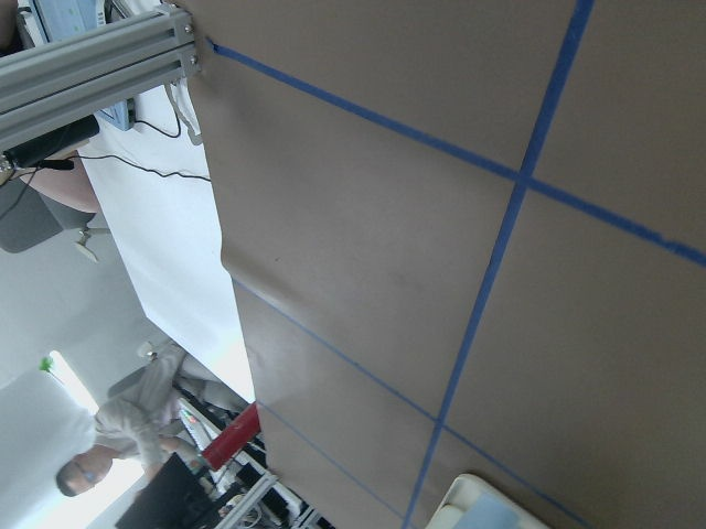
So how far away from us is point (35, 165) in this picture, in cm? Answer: Looks like 105.0 cm.
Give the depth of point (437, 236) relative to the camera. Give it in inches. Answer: It's 18.8 in away.
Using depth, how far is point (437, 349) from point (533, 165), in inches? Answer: That's roughly 10.7 in.
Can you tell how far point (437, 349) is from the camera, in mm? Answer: It's 581 mm away.
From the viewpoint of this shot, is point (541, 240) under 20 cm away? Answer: no
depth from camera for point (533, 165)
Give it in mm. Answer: It's 373 mm away.
